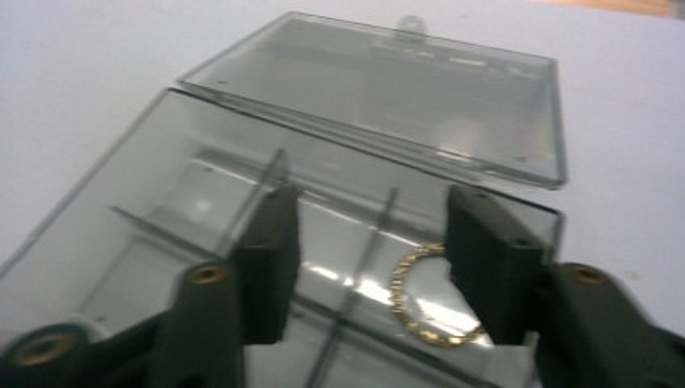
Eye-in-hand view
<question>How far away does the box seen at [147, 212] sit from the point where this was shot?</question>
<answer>7.3 inches</answer>
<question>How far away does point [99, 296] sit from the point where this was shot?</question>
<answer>6.6 inches</answer>
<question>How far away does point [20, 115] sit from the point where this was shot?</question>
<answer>9.3 inches</answer>
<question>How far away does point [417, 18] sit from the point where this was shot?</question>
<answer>10.0 inches</answer>
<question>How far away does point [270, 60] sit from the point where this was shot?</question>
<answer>9.4 inches</answer>
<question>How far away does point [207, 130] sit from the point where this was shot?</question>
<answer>8.3 inches</answer>
